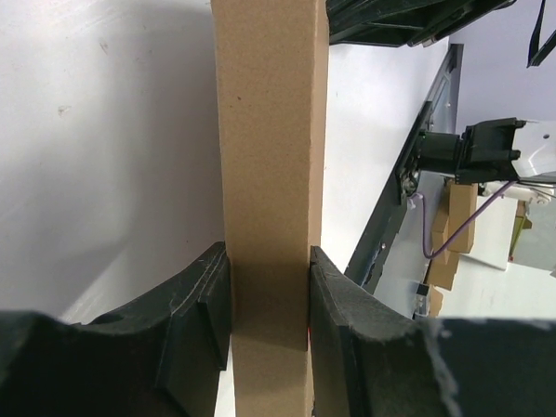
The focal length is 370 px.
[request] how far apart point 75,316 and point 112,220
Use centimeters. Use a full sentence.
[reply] A string stretched from point 75,316 to point 112,220 would measure 4.0 cm.
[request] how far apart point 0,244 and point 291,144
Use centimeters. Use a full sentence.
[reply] A string stretched from point 0,244 to point 291,144 would measure 9.8 cm.
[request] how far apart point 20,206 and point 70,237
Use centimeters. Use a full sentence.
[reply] A string stretched from point 20,206 to point 70,237 would measure 2.1 cm.
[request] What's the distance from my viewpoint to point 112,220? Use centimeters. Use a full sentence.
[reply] The camera sees point 112,220 at a depth of 14.9 cm.
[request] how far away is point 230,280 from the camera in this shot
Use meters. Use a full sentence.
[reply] The distance between the lens and point 230,280 is 0.128 m.
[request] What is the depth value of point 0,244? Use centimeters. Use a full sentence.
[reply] Looking through the camera, point 0,244 is about 11.6 cm away.
